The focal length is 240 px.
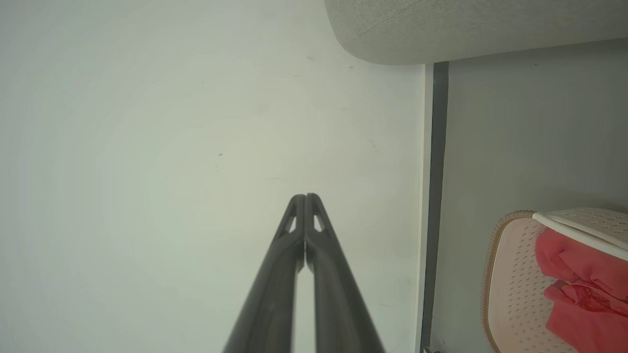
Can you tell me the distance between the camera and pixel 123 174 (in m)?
0.528

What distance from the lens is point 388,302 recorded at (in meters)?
0.781

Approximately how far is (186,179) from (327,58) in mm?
419

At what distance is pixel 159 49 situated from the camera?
46.6cm

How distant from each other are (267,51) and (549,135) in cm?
53.9

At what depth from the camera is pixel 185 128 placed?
520 mm

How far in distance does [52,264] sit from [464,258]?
1033 millimetres

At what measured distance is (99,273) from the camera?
0.589 metres

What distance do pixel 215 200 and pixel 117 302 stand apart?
0.400m

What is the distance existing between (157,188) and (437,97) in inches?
27.83

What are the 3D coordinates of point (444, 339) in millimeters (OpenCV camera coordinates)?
(392, 440, 716)

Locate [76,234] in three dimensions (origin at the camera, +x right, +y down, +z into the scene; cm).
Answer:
(-56.9, 9.5, 55.1)

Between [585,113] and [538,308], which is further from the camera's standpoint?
[538,308]

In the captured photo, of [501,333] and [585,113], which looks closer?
[585,113]

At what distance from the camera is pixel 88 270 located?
582 mm

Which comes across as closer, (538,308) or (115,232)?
(538,308)

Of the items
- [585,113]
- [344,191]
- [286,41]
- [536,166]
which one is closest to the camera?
[585,113]

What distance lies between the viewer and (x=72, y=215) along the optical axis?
1.758ft

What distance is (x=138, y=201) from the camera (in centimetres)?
55.1

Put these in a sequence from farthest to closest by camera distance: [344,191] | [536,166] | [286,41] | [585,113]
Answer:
1. [344,191]
2. [286,41]
3. [536,166]
4. [585,113]

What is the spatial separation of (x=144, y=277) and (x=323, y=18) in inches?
29.65

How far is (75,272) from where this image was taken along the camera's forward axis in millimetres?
577

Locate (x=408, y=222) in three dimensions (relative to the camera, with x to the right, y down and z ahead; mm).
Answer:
(270, 82, 699)
